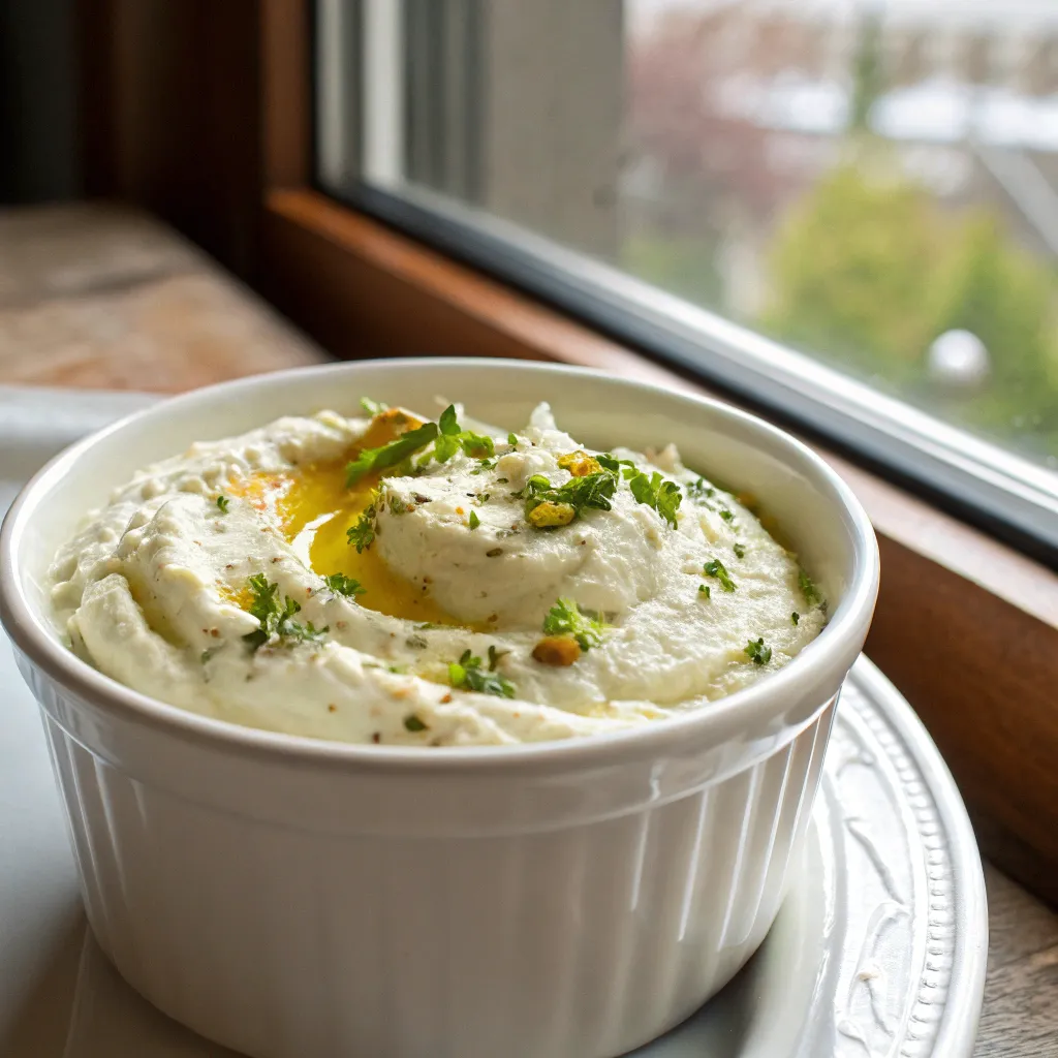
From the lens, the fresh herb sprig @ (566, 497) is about 22.6 centimeters away.
